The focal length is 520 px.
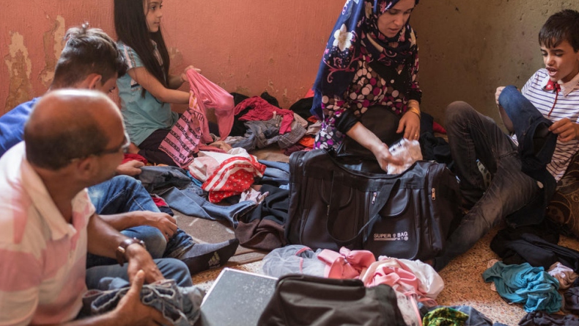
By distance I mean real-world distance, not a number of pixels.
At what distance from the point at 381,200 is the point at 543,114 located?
1.14 meters

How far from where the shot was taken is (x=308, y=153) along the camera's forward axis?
8.34 ft

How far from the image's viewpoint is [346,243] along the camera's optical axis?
2437 mm

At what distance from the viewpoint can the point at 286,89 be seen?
4.02m

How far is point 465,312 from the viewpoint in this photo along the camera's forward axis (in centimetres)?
205

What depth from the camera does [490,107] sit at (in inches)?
139

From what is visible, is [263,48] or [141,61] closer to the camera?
[141,61]

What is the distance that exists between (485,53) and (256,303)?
2574mm

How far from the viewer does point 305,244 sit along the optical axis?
2.50 metres

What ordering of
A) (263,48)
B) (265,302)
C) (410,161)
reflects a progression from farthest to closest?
1. (263,48)
2. (410,161)
3. (265,302)

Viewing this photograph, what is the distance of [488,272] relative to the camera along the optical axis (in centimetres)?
246

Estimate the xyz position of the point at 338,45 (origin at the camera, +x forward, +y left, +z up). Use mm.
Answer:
(2656, -250, 599)

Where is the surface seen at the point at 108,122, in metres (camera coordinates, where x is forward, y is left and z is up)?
(1.36, 0.47, 0.11)

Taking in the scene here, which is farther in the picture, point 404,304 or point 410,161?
point 410,161

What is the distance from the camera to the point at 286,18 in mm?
3781

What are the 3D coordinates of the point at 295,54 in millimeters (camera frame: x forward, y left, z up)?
(3921, -48, 816)

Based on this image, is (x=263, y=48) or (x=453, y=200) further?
(x=263, y=48)

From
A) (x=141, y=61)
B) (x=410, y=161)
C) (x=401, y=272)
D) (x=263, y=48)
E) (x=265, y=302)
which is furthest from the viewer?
(x=263, y=48)

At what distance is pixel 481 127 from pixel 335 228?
1.02 meters

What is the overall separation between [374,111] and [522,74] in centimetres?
118

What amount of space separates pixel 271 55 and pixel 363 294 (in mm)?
2519

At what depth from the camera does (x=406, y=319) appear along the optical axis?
1991mm

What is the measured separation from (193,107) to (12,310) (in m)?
2.16
